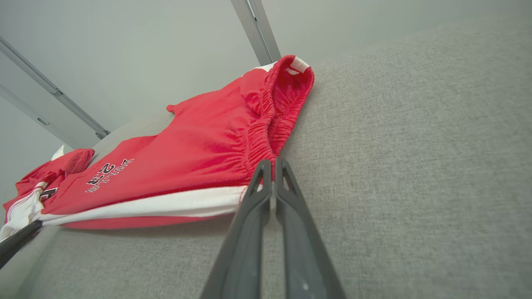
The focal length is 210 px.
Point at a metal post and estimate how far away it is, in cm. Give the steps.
Pixel: (256, 28)
Opposite edges: (246, 33), (269, 23)
Span in pixels = √((269 − 246)² + (33 − 23)²) = 25 px
True span ≈ 7.0 cm
Depth = focal length × true span / span in pixels = 210 × 7.0 / 25 = 58.8 cm
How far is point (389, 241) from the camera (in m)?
0.11
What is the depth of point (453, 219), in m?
0.10
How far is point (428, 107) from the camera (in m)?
0.16
